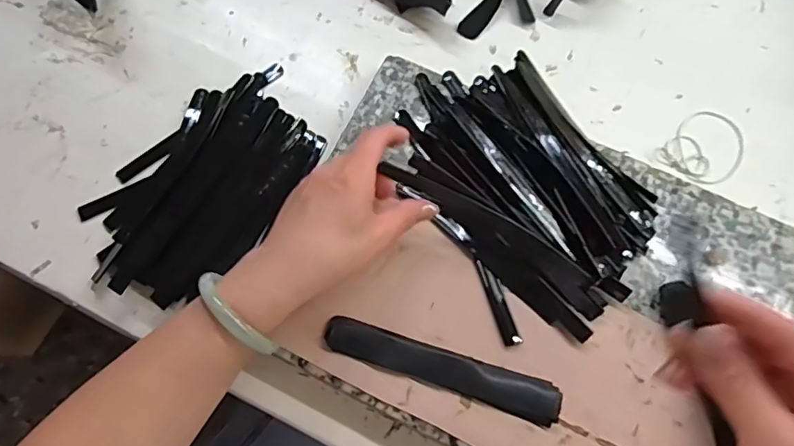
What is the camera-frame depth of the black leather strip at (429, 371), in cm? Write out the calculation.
Opposite edges: (324, 326), (561, 411)
Real span across the view ≈ 18.1 cm
Apparent span = √((561 − 324)² + (411 − 326)²) = 252 px
Focal length ≈ 550 px
Distance = focal length × real span ÷ apparent span = 550 × 18.1 ÷ 252 = 39.5 cm
